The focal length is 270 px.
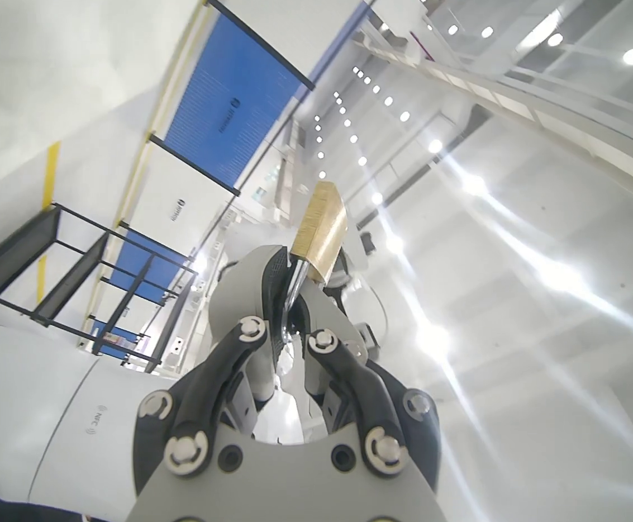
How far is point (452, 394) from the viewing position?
182.07 inches

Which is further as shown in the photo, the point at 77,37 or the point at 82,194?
the point at 82,194

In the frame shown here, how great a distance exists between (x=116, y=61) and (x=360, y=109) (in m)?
8.91

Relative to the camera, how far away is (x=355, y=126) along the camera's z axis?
8.04 metres

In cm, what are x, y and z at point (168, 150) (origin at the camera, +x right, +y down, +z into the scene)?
(-169.9, -128.0, 296.5)

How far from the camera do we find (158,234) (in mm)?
3804

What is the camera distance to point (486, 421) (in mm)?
4206

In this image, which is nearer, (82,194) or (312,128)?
(82,194)

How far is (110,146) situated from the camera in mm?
2103

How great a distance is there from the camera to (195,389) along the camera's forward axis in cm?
6.8

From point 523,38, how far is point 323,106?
5.37 m

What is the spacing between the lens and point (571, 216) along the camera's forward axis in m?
4.33

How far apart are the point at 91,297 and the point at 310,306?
608.4 centimetres

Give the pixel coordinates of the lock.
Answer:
(320, 233)

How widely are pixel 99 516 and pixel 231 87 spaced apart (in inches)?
124.35

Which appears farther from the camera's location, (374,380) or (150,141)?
(150,141)

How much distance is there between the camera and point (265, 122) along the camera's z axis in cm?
284.7

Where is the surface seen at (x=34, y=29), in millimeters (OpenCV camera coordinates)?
(-211, -177, 168)
